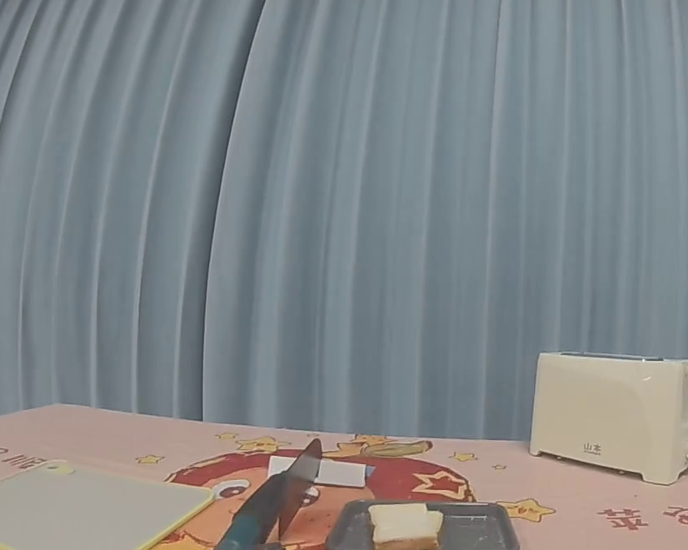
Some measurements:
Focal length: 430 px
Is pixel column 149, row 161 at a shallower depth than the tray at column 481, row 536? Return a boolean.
False
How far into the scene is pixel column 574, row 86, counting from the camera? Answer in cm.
117.5 cm.
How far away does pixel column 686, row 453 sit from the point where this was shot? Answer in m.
0.408 m.
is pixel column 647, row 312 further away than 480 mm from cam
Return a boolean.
True
